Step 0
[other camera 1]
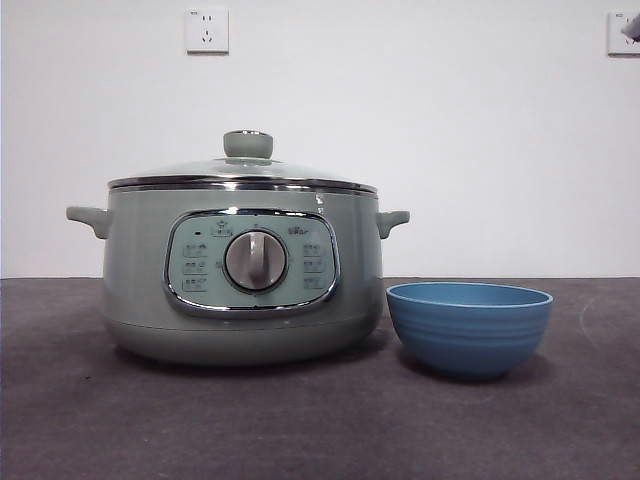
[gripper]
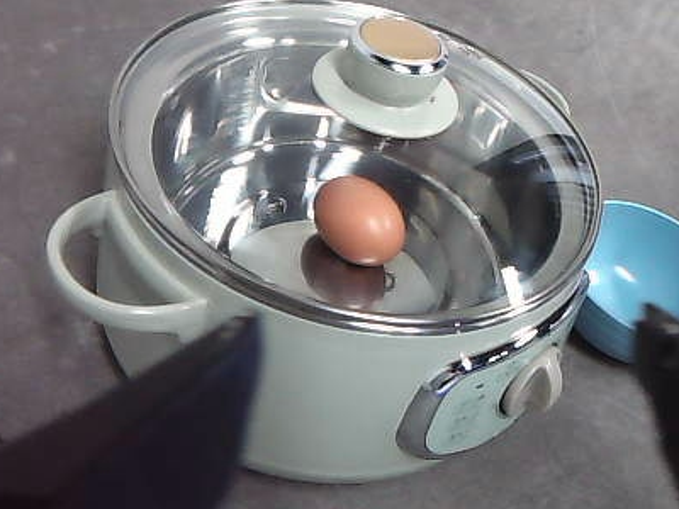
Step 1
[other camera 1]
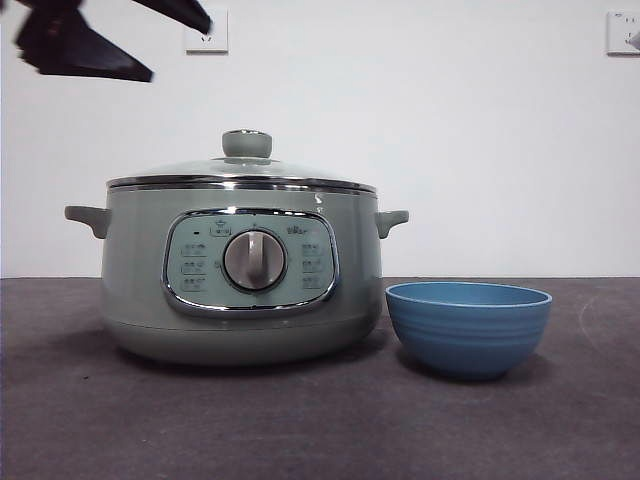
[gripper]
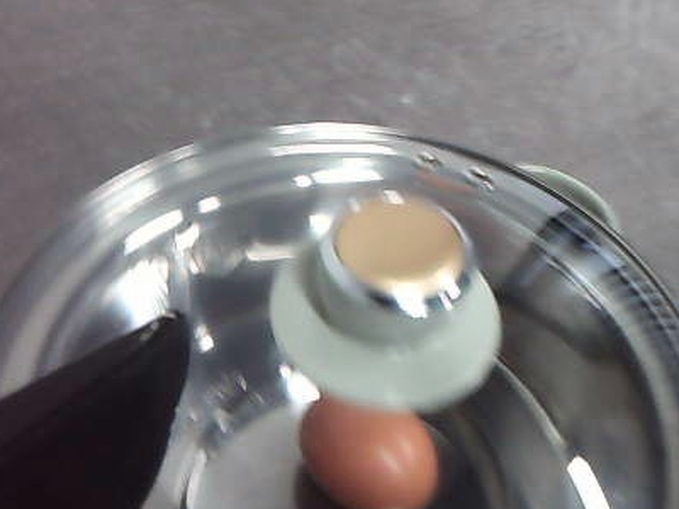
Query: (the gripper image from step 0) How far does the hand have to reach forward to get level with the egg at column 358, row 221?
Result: 25.9 centimetres
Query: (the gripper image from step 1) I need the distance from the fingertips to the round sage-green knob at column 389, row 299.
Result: 8.5 centimetres
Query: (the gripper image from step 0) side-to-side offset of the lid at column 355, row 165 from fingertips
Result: Left 5.9 centimetres
